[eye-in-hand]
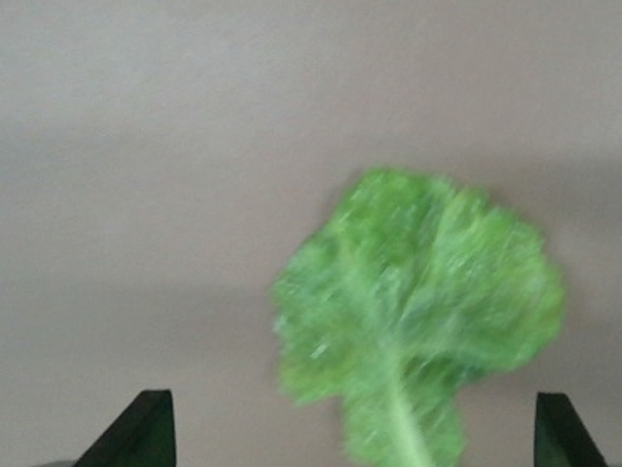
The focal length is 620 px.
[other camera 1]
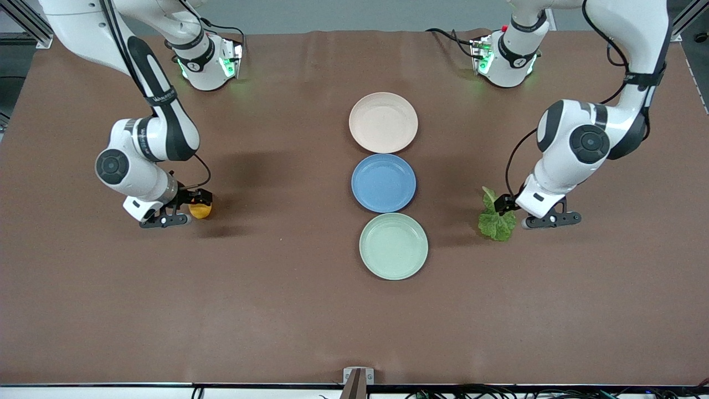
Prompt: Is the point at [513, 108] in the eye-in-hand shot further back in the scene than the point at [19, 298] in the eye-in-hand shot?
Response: no

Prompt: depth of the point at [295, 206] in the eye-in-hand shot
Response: 287 mm

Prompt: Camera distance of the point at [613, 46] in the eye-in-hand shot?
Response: 248 mm

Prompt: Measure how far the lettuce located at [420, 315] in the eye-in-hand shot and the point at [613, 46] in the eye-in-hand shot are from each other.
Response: 146 mm

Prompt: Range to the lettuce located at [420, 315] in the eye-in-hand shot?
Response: 271 mm

